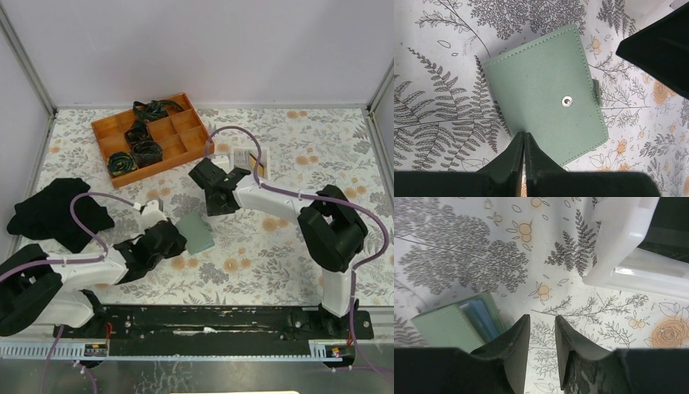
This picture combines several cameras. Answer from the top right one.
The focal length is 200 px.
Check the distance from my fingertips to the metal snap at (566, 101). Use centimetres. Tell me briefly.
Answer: Something like 4.4 centimeters.
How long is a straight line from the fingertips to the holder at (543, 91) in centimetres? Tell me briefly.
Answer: About 3.7 centimeters.
